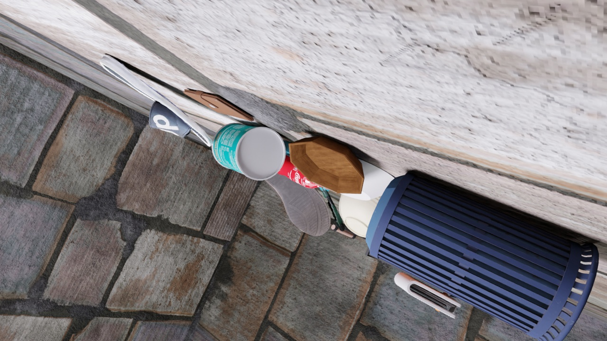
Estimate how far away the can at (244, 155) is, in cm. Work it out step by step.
Edges: (211, 151), (286, 151)
Physical span across the line of sight: about 14.8 cm
Span in pixels = 286 - 211 = 75 px
Focal length: about 440 px
Distance = focal length * physical span / span in pixels = 440 * 14.8 / 75 = 86.8 cm
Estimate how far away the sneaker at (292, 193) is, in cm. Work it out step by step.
Edges: (276, 174), (325, 233)
Physical span across the line of sight: about 18.4 cm
Span in pixels = sqrt((325 - 276)^2 + (233 - 174)^2) = 77 px
Distance = focal length * physical span / span in pixels = 440 * 18.4 / 77 = 105.1 cm
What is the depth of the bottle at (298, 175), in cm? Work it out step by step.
Edges: (281, 167), (321, 187)
Physical span across the line of sight: about 8.8 cm
Span in pixels = sqrt((321 - 281)^2 + (187 - 167)^2) = 45 px
Distance = focal length * physical span / span in pixels = 440 * 8.8 / 45 = 86.0 cm
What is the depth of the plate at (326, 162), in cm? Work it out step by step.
Edges: (288, 145), (364, 178)
Physical span across the line of sight: about 12.6 cm
Span in pixels = sqrt((364 - 288)^2 + (178 - 145)^2) = 83 px
Distance = focal length * physical span / span in pixels = 440 * 12.6 / 83 = 66.8 cm
